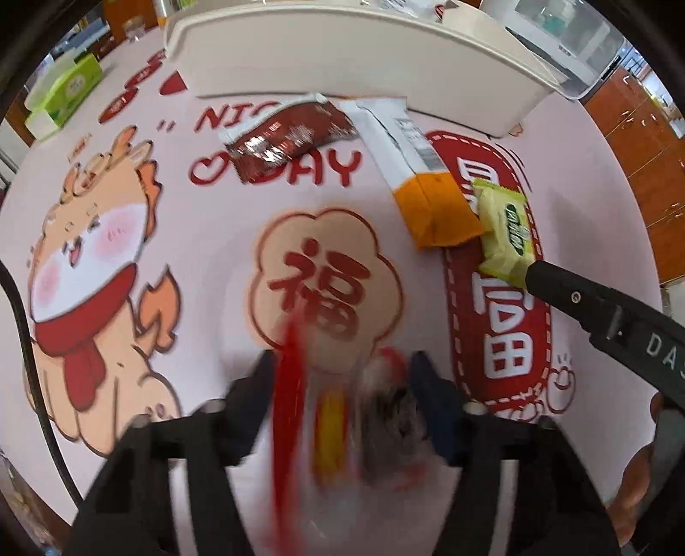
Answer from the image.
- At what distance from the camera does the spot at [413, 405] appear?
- 0.107 m
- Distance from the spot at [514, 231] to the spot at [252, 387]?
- 0.151 m
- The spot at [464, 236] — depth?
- 0.122 m
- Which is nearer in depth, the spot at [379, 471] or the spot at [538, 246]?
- The spot at [379, 471]
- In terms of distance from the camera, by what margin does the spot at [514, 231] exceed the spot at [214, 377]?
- 0.022 m
